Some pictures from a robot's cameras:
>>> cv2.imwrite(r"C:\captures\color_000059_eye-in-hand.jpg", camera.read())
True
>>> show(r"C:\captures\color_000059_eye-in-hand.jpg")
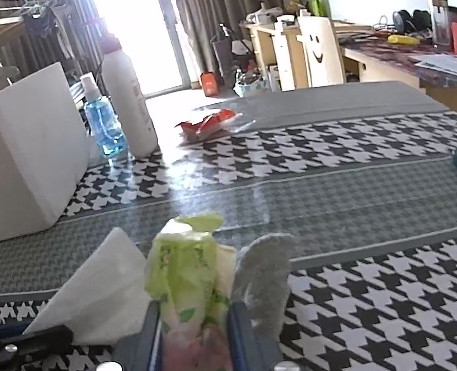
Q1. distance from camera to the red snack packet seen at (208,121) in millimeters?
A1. 402 mm

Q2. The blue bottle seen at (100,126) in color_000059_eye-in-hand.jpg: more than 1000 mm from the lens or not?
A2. no

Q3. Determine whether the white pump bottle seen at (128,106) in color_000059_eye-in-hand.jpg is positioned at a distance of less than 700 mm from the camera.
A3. yes

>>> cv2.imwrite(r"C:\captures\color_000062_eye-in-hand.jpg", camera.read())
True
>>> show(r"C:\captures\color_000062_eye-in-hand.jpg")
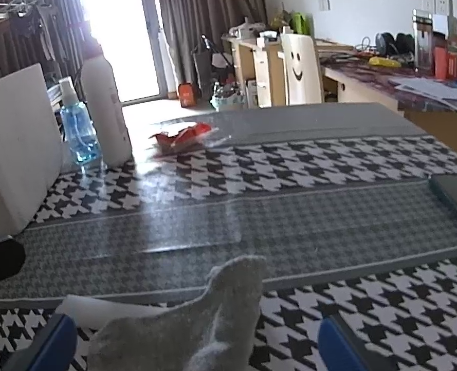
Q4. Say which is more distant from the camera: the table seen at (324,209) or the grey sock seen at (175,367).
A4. the table

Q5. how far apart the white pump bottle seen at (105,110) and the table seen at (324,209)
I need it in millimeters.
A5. 272 mm

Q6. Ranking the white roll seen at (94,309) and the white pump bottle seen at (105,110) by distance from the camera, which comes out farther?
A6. the white pump bottle

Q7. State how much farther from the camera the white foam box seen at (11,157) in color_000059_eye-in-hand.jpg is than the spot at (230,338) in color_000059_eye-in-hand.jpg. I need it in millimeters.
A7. 158 mm

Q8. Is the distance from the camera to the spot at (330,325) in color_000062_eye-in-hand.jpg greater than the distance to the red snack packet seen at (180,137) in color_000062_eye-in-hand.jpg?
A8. no

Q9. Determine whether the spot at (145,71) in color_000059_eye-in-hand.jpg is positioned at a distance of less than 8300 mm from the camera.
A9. yes

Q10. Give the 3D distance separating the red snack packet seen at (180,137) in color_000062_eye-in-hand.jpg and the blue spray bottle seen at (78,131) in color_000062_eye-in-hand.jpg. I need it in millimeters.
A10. 149 mm

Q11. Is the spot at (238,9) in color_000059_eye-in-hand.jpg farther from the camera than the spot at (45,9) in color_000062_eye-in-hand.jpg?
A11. yes

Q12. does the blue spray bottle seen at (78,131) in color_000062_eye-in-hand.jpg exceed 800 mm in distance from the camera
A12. no

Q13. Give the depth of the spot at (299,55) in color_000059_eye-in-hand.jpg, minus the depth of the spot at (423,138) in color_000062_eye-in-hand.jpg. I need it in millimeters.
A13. 1263 mm

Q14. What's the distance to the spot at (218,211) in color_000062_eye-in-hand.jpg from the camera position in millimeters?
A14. 282 mm

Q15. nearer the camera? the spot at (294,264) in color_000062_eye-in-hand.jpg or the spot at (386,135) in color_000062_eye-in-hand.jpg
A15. the spot at (294,264) in color_000062_eye-in-hand.jpg

